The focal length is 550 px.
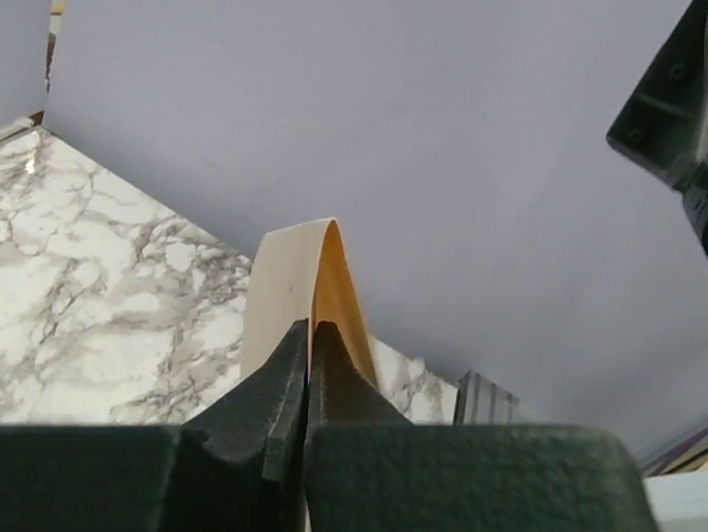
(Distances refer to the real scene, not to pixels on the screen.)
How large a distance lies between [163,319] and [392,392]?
0.32 m

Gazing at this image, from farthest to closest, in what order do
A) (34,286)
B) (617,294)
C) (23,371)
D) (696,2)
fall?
(617,294), (34,286), (23,371), (696,2)

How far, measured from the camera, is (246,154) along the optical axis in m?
0.75

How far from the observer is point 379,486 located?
0.03 meters

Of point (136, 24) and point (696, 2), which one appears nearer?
point (696, 2)

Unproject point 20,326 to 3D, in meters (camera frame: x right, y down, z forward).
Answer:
(-0.338, 0.062, 0.543)

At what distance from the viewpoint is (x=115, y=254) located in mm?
671

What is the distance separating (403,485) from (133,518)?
15 millimetres

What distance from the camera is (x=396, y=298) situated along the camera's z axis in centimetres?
80.5

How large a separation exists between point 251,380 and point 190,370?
0.54 metres

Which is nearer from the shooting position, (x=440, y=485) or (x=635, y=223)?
(x=440, y=485)

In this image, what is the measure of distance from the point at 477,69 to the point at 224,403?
60.1cm

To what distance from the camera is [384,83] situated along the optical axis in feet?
2.13

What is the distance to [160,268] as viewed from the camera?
69.1 centimetres

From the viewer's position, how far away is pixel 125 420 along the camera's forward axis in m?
0.53

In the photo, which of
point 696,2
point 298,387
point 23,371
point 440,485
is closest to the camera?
point 440,485

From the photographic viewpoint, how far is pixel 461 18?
591mm

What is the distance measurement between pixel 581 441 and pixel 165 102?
2.599 ft

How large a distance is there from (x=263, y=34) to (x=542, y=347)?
1.843 feet

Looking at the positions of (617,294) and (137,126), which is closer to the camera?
(617,294)

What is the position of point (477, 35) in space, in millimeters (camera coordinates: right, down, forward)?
(134, -250, 596)

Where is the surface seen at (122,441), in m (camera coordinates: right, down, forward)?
(-0.014, 0.010, 0.032)

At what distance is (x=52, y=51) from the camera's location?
75.1 cm
